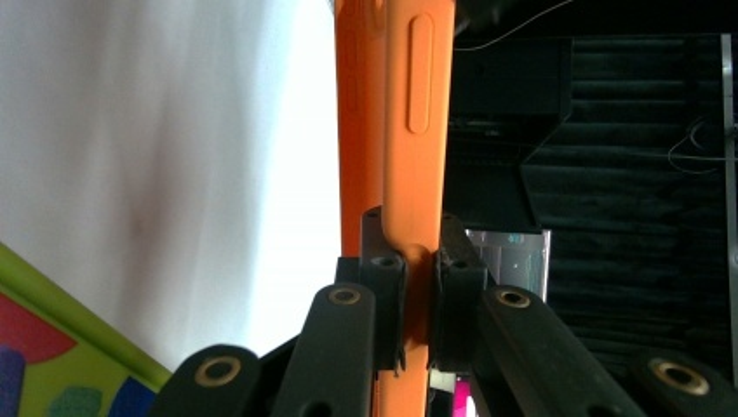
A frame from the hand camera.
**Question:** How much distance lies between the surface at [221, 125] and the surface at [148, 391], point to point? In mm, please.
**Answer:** 105 mm

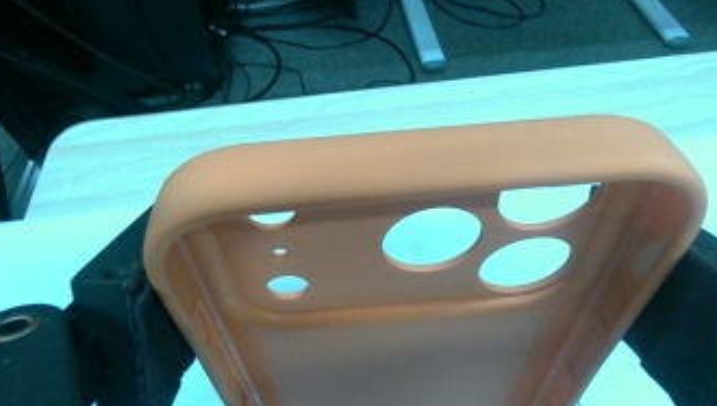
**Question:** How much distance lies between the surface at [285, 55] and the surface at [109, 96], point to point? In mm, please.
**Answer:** 512 mm

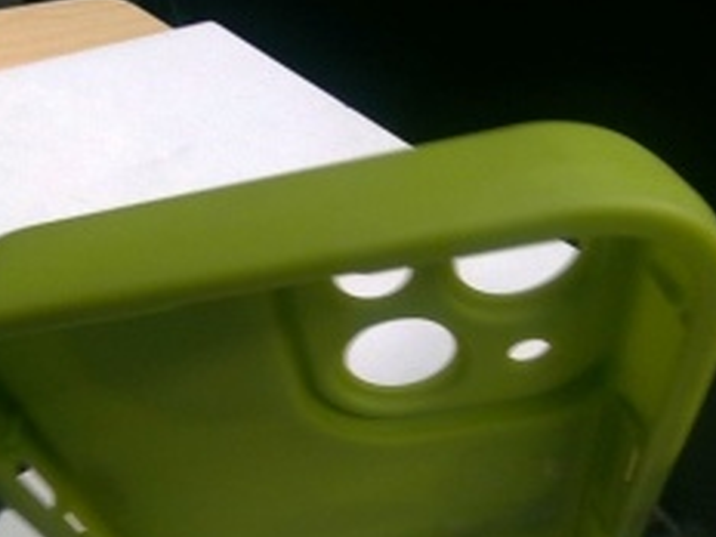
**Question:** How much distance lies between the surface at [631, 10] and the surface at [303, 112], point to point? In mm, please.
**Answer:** 429 mm

